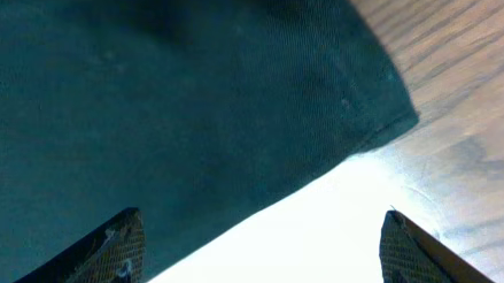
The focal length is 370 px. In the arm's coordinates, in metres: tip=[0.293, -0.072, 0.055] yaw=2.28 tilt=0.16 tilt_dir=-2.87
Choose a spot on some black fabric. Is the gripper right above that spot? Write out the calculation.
Black fabric: pixel (165, 83)
Going straight down, the gripper lands at: (253, 140)
Error right in the image ~ -0.035 m
Error up in the image ~ 0.026 m
Image right, in the arm's axes = (cos(yaw), sin(yaw)) = (cos(2.28), sin(2.28)) = (-0.651, 0.759)
Image up, in the arm's axes = (-sin(yaw), cos(yaw)) = (-0.759, -0.651)
Move = error right * image right + error up * image up = -0.035 * (-0.651, 0.759) + 0.026 * (-0.759, -0.651) = (0.003, -0.043) m
New position = tip + move = (0.293, -0.072) + (0.003, -0.043) = (0.296, -0.115) m
Length of the move = sqrt(0.003**2 + (-0.043)**2) = 0.043 m
Lined up (within 0.02 m)? 0.043 >= 0.02, so no
